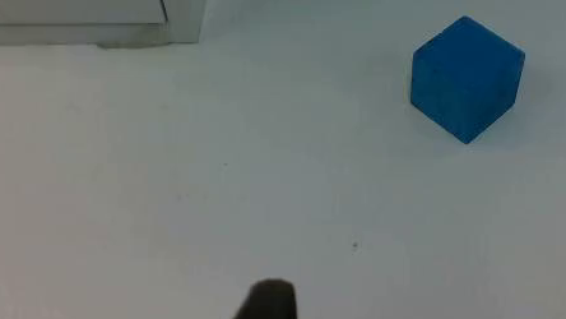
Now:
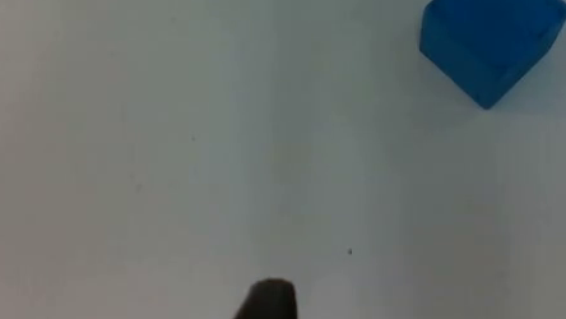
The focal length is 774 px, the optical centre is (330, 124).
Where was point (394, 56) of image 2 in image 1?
[390, 109]
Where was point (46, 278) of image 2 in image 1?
[94, 264]
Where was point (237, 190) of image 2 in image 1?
[260, 201]
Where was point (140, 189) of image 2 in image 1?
[179, 199]
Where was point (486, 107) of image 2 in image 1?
[465, 142]
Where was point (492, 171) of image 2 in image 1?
[472, 188]
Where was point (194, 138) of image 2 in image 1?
[226, 163]
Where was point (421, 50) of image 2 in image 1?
[411, 101]
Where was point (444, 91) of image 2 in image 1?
[431, 132]
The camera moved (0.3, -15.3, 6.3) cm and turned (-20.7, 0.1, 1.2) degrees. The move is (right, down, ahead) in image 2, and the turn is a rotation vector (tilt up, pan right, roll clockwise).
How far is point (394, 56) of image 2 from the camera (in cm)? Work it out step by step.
Match in image 1: (390, 109)
Lens distortion: small
With the camera's turn undone = (390, 109) rotated by (20.7, -0.1, -1.2) degrees = (390, -187)
Parallax in y = -187 - 56 = -243 px
Pixels from centre = -187 - 124 = -311 px
Depth = (focal length * move down - pixels from centre * move ahead) / parallax = (774 * (-15.3) - (-311) * 6.3) / (-243) = (-11842.2 - (-1959.3)) / (-243) = -9882.9 / (-243) = 40.7 cm
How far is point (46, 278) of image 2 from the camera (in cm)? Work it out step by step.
Match in image 1: (94, 264)
Lens distortion: small
With the camera's turn undone = (94, 264) rotated by (20.7, -0.1, -1.2) degrees = (93, -14)
Parallax in y = -14 - 278 = -292 px
Pixels from centre = -14 - 124 = -138 px
Depth = (focal length * move down - pixels from centre * move ahead) / parallax = (774 * (-15.3) - (-138) * 6.3) / (-292) = (-11842.2 - (-869.4)) / (-292) = -10972.8 / (-292) = 37.6 cm
